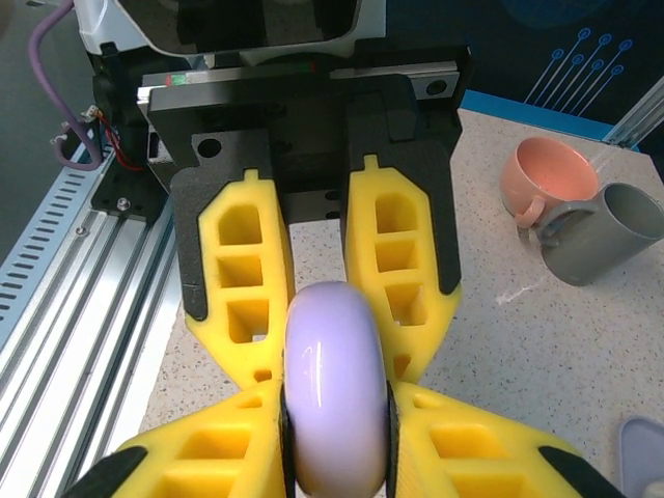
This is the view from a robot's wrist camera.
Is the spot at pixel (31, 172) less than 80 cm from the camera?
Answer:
Yes
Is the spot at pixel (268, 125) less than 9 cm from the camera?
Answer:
No
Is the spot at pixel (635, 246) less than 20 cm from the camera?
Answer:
No
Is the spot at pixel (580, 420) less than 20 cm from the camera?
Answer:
No
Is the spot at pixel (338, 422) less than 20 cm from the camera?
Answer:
Yes
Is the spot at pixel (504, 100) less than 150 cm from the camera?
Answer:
Yes
